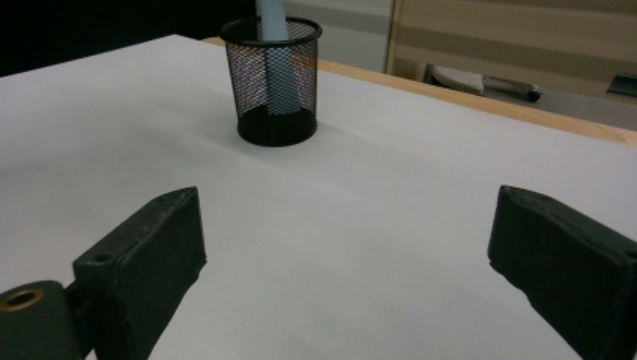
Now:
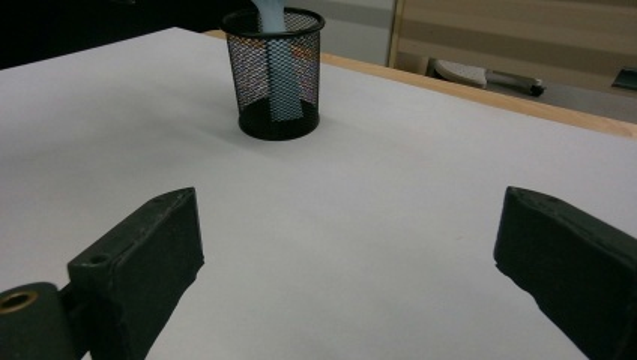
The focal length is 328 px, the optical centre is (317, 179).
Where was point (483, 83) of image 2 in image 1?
[480, 89]
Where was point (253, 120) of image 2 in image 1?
[251, 127]
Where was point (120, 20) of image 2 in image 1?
[121, 27]
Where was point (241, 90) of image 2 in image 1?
[239, 97]
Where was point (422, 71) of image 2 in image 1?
[420, 77]
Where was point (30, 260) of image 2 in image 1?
[31, 265]
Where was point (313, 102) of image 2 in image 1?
[311, 109]
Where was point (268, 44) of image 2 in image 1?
[266, 52]
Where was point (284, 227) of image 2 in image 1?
[282, 232]
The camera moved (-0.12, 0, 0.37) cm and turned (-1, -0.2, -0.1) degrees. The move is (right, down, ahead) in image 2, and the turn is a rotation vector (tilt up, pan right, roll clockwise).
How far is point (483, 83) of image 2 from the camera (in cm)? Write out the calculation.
Same point in image 1: (480, 89)
Lens distortion: small
Corrected for the turn = (480, 89) rotated by (1, 0.2, 0.1) degrees = (482, 83)
Parallax in x = 482 - 483 = -1 px, too small to triangulate
Estimated depth: about 174.0 cm
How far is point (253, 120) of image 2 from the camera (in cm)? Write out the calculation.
Same point in image 1: (251, 127)
Lens distortion: small
Corrected for the turn = (251, 127) rotated by (1, 0.2, 0.1) degrees = (252, 121)
Parallax in x = 252 - 253 = -1 px, too small to triangulate
Estimated depth: about 30.4 cm
